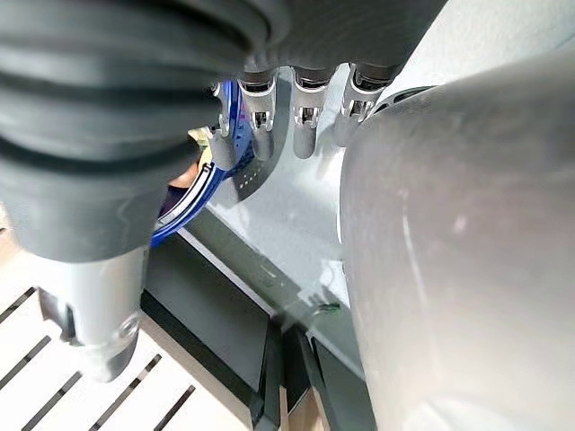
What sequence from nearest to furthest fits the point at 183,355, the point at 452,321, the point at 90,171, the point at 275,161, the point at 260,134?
the point at 90,171 → the point at 452,321 → the point at 260,134 → the point at 183,355 → the point at 275,161

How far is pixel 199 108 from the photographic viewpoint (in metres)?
0.059

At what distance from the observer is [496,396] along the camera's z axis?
0.081 meters

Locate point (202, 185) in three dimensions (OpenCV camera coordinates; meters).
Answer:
(-0.099, -0.062, 0.388)

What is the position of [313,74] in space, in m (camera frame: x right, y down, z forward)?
(0.017, -0.069, 0.126)

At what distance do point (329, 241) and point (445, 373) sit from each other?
61.6 centimetres

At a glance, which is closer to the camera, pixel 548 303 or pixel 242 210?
pixel 548 303

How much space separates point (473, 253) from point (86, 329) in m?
0.133

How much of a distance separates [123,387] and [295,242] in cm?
45.3

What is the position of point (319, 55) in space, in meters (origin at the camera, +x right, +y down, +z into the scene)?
(0.012, -0.046, 0.075)

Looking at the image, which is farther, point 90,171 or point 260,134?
point 260,134

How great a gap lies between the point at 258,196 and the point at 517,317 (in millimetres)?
634

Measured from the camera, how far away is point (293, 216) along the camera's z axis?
0.700m

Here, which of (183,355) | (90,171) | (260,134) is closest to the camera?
(90,171)

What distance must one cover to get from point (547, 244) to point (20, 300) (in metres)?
0.618

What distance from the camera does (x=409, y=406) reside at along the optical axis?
0.109 m

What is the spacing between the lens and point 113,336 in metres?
0.110

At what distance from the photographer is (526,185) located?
0.086 m

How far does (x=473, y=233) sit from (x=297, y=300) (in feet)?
2.335

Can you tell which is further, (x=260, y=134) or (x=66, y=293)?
(x=260, y=134)

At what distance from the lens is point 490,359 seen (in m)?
0.084

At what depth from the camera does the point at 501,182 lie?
9.3 cm

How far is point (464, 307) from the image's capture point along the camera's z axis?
9.4 cm
